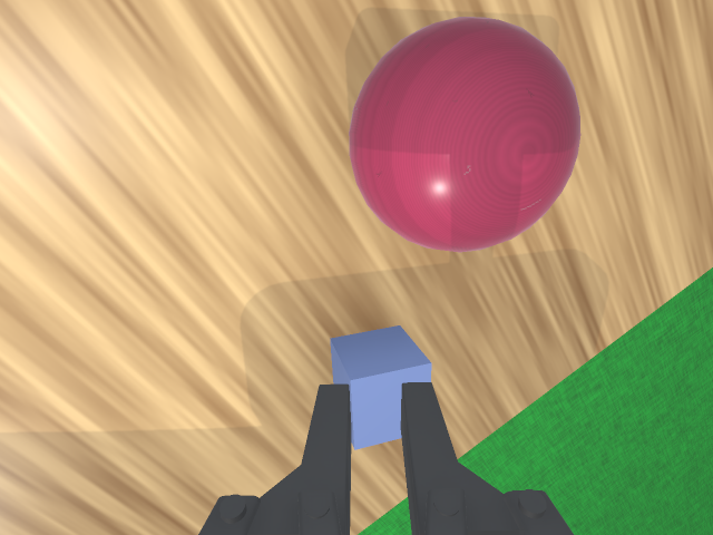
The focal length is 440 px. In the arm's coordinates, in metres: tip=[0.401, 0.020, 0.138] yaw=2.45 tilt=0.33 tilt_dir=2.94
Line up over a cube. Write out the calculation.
Cube: at (377, 380)
Where the gripper would land: (318, 299)
Gap right in the picture: about 0.014 m
Gap up in the picture: about -0.021 m
Picture right, in the arm's axes = (cos(yaw), sin(yaw)) = (cos(2.45), sin(2.45)) = (-0.770, 0.638)
Picture up, in the arm's axes = (-sin(yaw), cos(yaw)) = (-0.638, -0.770)
Move = gap right * picture right + gap up * picture up = 0.014 * (-0.770, 0.638) + (-0.021) * (-0.638, -0.770) = (0.003, 0.025) m
Target = tip + move = (0.401, 0.020) + (0.003, 0.025) = (0.404, 0.045) m
Length of the move = sqrt(0.003^2 + 0.025^2) = 0.025 m
Already lined up (within 0.02 m)? 0.025 >= 0.02, so no
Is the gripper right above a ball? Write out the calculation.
Ball: at (465, 134)
Where the gripper would land: (318, 299)
Gap right in the picture: about 0.025 m
Gap up in the picture: about 0.065 m
Picture right, in the arm's axes = (cos(yaw), sin(yaw)) = (cos(2.45), sin(2.45)) = (-0.770, 0.638)
Picture up, in the arm's axes = (-sin(yaw), cos(yaw)) = (-0.638, -0.770)
Move = gap right * picture right + gap up * picture up = 0.025 * (-0.770, 0.638) + 0.065 * (-0.638, -0.770) = (-0.061, -0.034) m
Target = tip + move = (0.401, 0.020) + (-0.061, -0.034) = (0.340, -0.014) m
Length of the move = sqrt((-0.061)^2 + (-0.034)^2) = 0.070 m
Lined up (within 0.02 m)? 0.070 >= 0.02, so no
